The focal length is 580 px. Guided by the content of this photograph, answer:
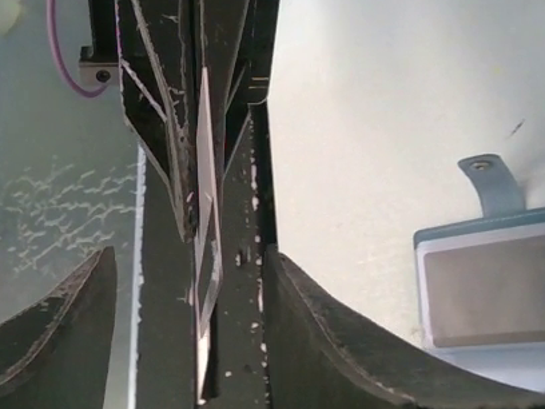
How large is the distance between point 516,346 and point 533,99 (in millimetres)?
148

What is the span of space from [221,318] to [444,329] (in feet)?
0.53

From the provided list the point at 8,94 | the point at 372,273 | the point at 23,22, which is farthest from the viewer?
the point at 23,22

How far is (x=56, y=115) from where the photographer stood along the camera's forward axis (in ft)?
2.17

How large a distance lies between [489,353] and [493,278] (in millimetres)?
39

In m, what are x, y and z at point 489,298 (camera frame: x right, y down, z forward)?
(0.113, 0.050, 0.323)

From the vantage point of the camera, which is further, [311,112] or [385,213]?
[311,112]

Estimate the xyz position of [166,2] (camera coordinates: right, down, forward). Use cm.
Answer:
(-3.4, -6.4, 17.7)

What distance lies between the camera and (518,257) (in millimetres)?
322

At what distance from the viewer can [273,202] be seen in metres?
0.44

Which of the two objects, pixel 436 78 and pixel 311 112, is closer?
pixel 436 78

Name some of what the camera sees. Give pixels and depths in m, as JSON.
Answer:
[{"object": "grey card", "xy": [521, 285], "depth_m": 0.317}]

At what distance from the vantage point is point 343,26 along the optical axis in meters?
0.47

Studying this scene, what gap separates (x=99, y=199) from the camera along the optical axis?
0.55 meters

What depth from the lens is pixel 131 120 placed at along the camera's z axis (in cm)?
21.9

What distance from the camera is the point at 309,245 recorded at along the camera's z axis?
0.41m

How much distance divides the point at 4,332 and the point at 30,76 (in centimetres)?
73.7

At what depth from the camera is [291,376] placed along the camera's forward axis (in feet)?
0.30
